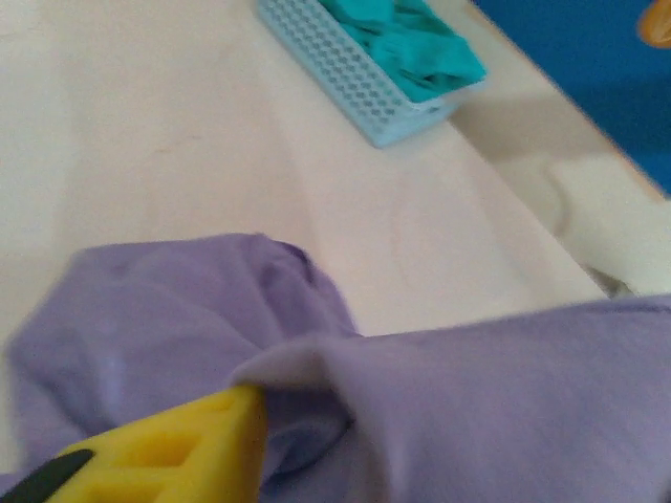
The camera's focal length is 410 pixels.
**Question:** Give me the direct distance from the point at (87, 373) to the point at (170, 92). In m, please.
**Answer:** Approx. 0.301 m.

**Question:** What distance is the point at (169, 431) from the camera at (m)?
**Answer:** Approx. 0.071 m.

**Question:** Find the difference in distance from the camera, the point at (293, 217) versus the point at (87, 373). In m, please.
**Answer:** Approx. 0.173 m.

**Question:** What's the distance from my viewpoint to the point at (170, 92) (m)?
**Answer:** Approx. 0.427 m.

**Question:** how far away is the point at (293, 217) from the point at (280, 249)
In m, please.
**Answer:** Approx. 0.058 m.

**Question:** please estimate depth for the point at (185, 144)
In m, please.
**Answer:** Approx. 0.402 m.

**Question:** Need depth of the point at (386, 324) from the camera. In m, please.
**Answer:** Approx. 0.403 m.

**Question:** the depth at the point at (280, 249) (m)?
**Answer:** Approx. 0.371 m.

